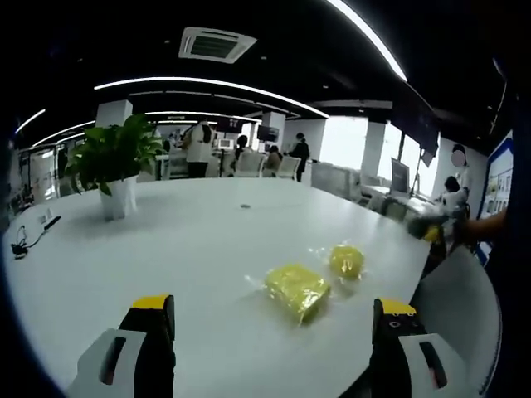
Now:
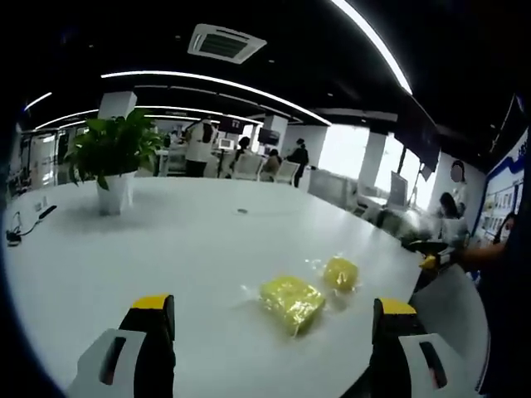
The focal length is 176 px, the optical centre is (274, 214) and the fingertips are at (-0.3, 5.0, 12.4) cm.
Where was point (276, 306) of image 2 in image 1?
[280, 295]
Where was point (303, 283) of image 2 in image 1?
[307, 271]
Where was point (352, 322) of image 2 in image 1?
[358, 310]
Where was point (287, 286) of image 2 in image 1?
[291, 275]
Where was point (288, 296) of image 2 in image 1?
[292, 285]
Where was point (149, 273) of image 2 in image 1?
[154, 272]
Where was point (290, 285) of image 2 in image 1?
[294, 274]
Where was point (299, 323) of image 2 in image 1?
[304, 312]
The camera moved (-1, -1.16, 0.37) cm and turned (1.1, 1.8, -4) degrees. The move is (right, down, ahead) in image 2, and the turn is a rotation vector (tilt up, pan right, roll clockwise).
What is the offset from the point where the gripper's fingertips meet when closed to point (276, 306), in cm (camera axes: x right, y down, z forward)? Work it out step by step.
Same point in image 1: (280, 295)
Lens distortion: small
With the camera's turn undone = (280, 295) rotated by (-1.1, -1.8, 4) degrees = (269, 299)
Parallax in x = 269 − 276 = -7 px, too small to triangulate
Depth by eye ≈ 23.0 cm
Right of the camera ≈ 0.4 cm
Down from the camera ≈ 13.3 cm
From the fingertips = (right, down, depth) − fingertips = (0.4, 13.3, 23.0) − (-0.3, 5.0, 12.4) = (0.7, 8.3, 10.6) cm
Would closing now pinch that exact spot? no
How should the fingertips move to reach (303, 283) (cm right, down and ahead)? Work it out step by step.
Same point in image 1: (307, 271)
Lens distortion: small
With the camera's turn undone = (307, 271) rotated by (-1.1, -1.8, 4) degrees = (297, 276)
Parallax in y = 276 − 283 = -7 px, too small to triangulate
Depth by eye ≈ 28.6 cm
Right of the camera ≈ 5.1 cm
Down from the camera ≈ 11.9 cm
From the fingertips = (right, down, depth) − fingertips = (5.1, 11.9, 28.6) − (-0.3, 5.0, 12.4) = (5.4, 6.9, 16.2) cm
Would closing now pinch that exact spot? no
